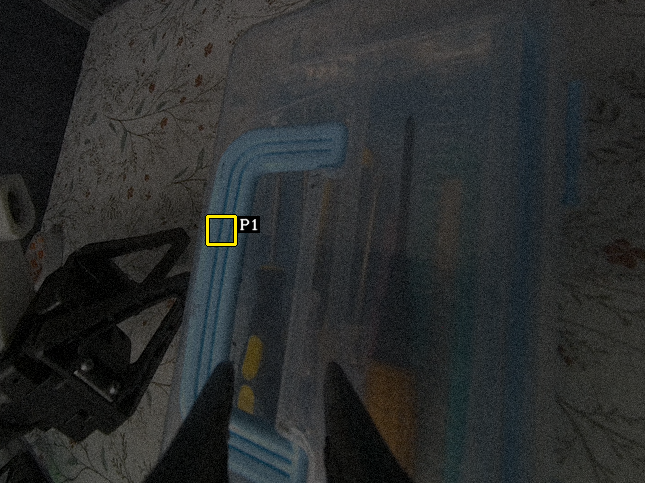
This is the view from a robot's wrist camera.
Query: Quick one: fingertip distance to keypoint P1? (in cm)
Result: 5.5 cm.
